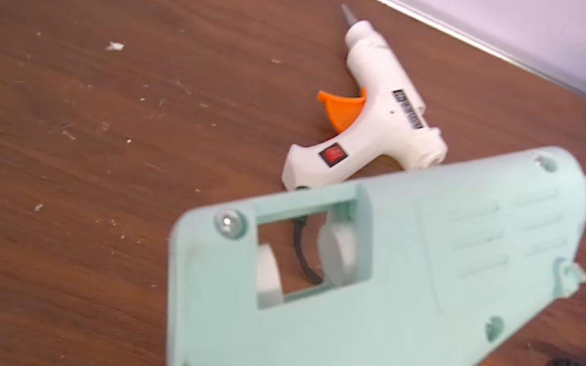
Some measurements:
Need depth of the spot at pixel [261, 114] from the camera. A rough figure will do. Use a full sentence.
The spot at pixel [261, 114] has a depth from the camera of 29 cm.
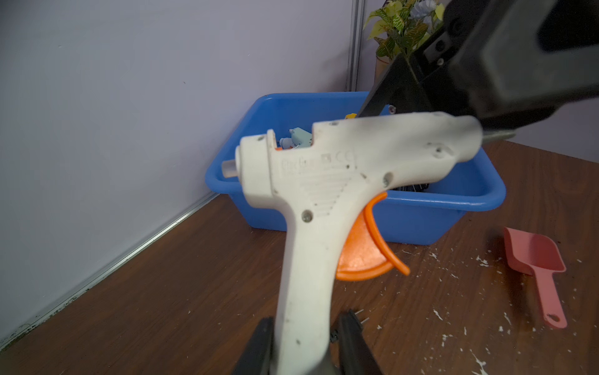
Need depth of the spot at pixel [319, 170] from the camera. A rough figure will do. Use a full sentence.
The spot at pixel [319, 170] has a depth from the camera of 9 cm.
